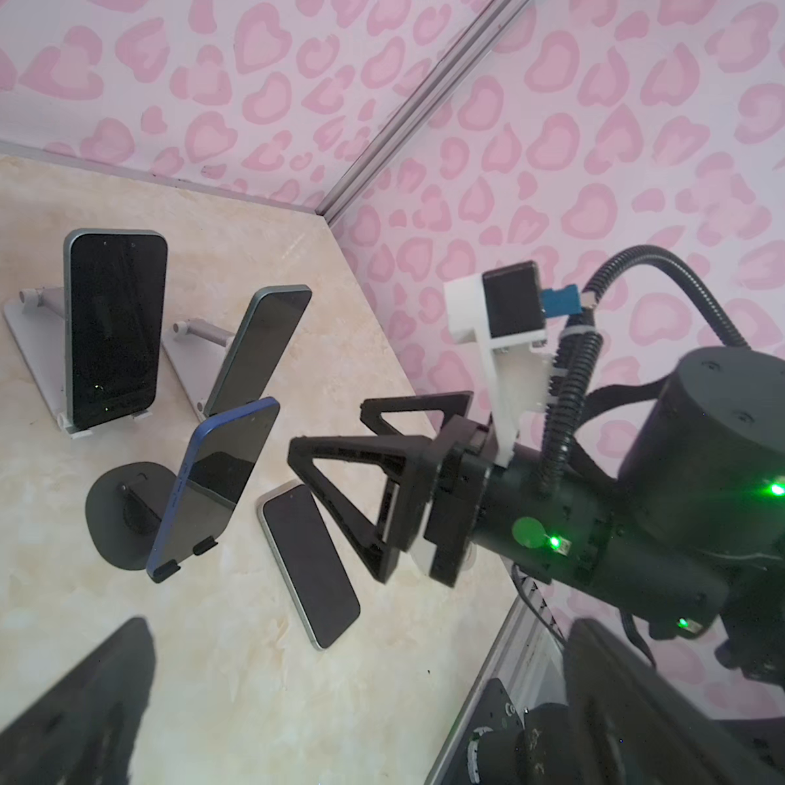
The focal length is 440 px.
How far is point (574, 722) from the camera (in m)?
0.093
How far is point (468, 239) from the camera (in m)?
0.725
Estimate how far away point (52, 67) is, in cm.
41.8
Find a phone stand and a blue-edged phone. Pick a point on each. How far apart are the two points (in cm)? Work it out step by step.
Phone stand: at (36, 309), depth ≈ 37.3 cm
Blue-edged phone: at (227, 439), depth ≈ 27.8 cm
Offset across the image ≈ 21.3 cm
Depth offset = 37.3 - 27.8 = 9.5 cm
Distance = sqrt(offset across the image^2 + depth offset^2) = sqrt(21.3^2 + 9.5^2) = 23.3 cm
